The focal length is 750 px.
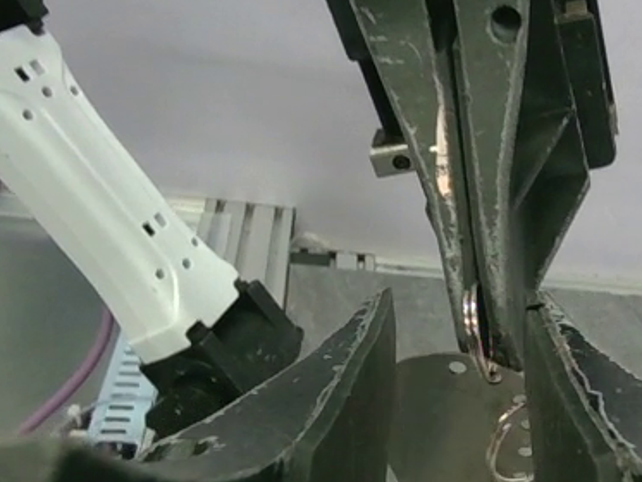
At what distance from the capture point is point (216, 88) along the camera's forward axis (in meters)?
0.73

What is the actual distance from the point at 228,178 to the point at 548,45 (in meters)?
0.62

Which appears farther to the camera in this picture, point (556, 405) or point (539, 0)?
point (539, 0)

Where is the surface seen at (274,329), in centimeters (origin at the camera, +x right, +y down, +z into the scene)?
(-2.7, 5.6, 49.1)

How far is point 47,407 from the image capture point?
591 mm

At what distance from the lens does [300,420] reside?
86 millimetres

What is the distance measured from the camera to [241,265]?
0.73m

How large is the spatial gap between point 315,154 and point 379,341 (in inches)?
25.72

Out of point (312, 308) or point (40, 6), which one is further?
point (312, 308)

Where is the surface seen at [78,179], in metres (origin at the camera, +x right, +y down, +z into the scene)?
(-0.128, -0.033, 0.434)

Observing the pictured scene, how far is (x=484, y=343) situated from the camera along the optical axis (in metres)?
0.17

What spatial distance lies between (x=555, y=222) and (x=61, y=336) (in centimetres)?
52.5

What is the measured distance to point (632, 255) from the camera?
0.83 metres

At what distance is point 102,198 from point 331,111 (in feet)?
1.12

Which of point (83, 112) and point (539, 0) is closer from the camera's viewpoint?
point (539, 0)

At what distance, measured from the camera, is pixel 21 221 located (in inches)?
29.52

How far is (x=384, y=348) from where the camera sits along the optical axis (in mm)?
129

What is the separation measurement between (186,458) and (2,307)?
63.8 centimetres

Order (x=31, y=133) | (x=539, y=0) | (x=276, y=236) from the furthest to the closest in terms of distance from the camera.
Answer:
(x=276, y=236)
(x=31, y=133)
(x=539, y=0)

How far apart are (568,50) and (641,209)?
661mm

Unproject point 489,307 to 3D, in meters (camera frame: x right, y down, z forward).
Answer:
(0.038, 0.015, 0.166)

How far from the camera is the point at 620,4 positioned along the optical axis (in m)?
0.65

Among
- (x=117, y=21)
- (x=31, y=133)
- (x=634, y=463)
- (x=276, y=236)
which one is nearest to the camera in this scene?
(x=634, y=463)
